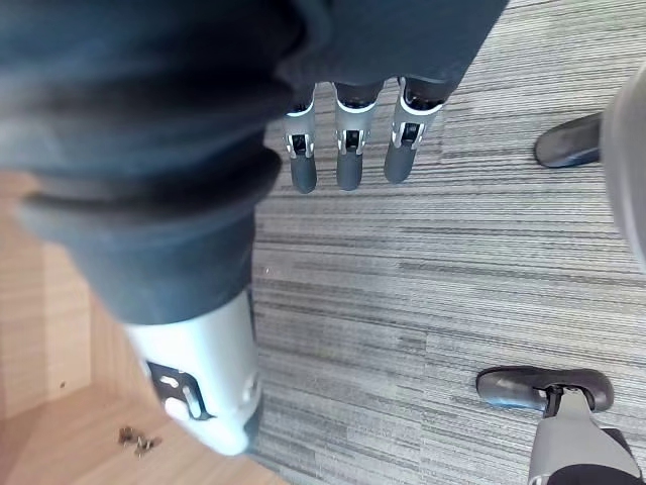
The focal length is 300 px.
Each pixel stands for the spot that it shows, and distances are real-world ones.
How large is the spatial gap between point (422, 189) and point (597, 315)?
33.9cm

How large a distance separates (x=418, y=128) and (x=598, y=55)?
552 millimetres

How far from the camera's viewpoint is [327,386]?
682 mm

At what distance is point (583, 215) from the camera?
475 millimetres

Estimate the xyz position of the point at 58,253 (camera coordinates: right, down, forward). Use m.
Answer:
(-0.697, -0.004, 0.835)

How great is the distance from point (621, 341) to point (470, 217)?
0.949ft

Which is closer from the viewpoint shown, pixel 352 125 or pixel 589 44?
pixel 352 125

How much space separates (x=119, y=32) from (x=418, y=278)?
0.60 meters

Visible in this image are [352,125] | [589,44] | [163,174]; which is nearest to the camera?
[163,174]

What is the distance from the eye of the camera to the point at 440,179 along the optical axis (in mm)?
560

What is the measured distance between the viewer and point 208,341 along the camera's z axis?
7.3cm

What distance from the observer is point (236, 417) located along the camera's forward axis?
0.12m

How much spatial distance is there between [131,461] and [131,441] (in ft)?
0.20

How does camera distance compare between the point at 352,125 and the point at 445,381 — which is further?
the point at 445,381

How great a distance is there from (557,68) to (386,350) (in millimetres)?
561

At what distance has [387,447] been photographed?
0.63 meters

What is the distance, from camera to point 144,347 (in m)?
0.07

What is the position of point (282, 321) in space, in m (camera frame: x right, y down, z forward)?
(-0.075, 0.159, 0.725)

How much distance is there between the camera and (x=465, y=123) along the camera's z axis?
1.758 ft

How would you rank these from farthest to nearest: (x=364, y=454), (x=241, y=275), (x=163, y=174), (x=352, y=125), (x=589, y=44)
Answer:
(x=364, y=454), (x=589, y=44), (x=352, y=125), (x=241, y=275), (x=163, y=174)

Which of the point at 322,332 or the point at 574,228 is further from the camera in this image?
the point at 322,332

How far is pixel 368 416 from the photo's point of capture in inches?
25.37

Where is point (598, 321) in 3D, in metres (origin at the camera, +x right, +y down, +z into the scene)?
(0.446, 0.105, 0.474)
